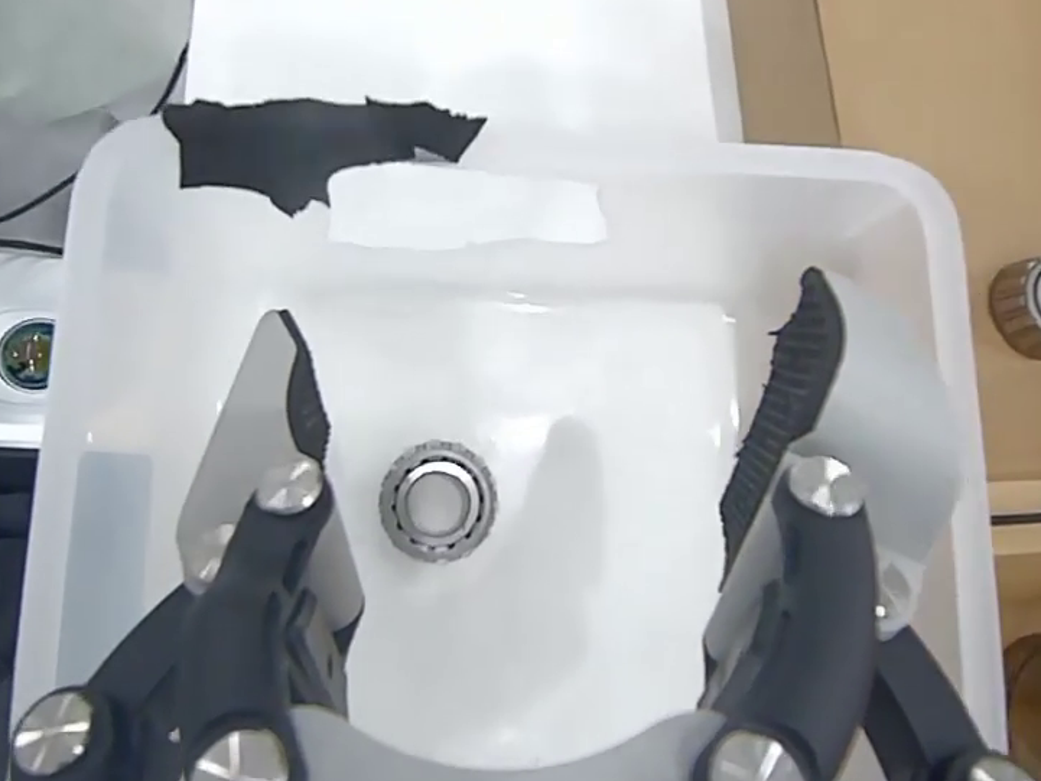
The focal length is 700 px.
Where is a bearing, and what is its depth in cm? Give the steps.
Pixel: (435, 503)
Opposite edges: (437, 441), (437, 562)
Apparent span = 562 - 441 = 121 px
Real span ~ 3.7 cm
Depth = focal length * real span / apparent span = 700 * 3.7 / 121 = 21.4 cm
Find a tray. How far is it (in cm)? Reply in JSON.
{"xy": [640, 159], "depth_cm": 15.9}
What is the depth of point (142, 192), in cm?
15.4
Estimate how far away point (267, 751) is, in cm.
6.0
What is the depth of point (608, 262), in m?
0.22
